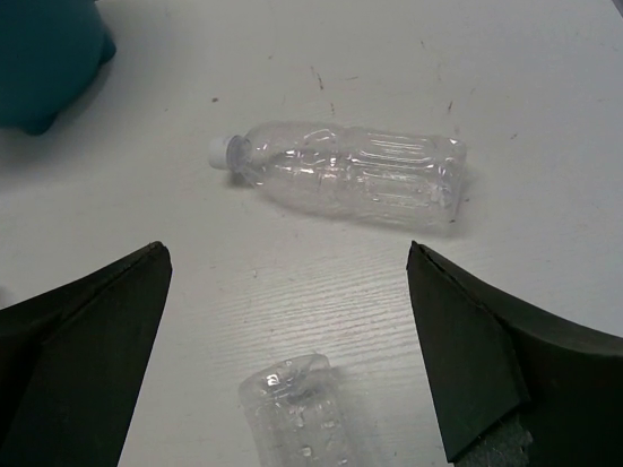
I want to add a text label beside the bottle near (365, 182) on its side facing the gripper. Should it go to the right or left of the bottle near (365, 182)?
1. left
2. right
1. left
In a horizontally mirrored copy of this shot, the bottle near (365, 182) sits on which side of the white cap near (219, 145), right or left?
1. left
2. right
1. left
